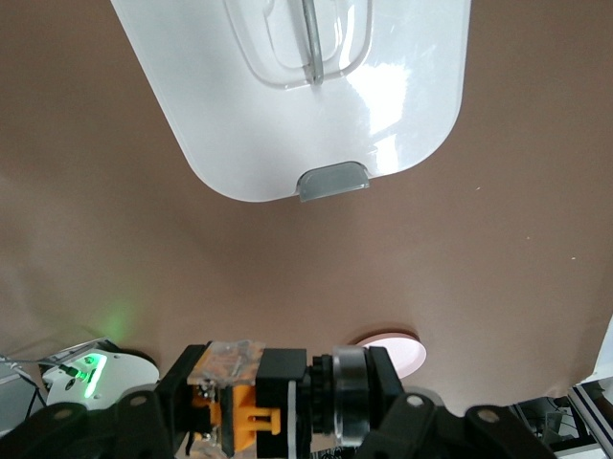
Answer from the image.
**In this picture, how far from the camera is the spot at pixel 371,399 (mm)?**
~127 mm

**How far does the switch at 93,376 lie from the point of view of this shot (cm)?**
~68.5 cm

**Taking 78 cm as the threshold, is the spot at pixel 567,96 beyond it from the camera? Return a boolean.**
false

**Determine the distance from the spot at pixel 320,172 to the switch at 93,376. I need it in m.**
~0.633 m

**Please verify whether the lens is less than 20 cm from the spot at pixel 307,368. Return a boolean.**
true

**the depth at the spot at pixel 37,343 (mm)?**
~677 mm

